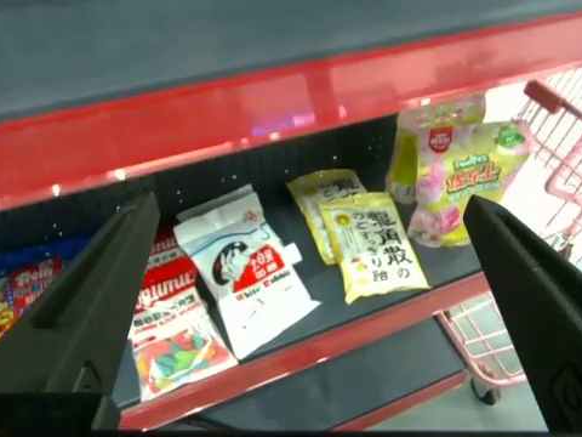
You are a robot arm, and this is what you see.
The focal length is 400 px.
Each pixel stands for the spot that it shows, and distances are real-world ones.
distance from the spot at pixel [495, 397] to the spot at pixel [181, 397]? 0.805 m.
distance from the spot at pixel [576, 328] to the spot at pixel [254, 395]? 0.885 m.
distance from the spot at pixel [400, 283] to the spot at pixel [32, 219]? 0.559 m.
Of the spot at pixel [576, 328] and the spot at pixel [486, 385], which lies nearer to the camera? The spot at pixel [576, 328].
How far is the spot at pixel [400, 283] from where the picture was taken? 0.596 m.
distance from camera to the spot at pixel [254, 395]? 0.871 m.
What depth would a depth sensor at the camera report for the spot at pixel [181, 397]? 0.505 m.
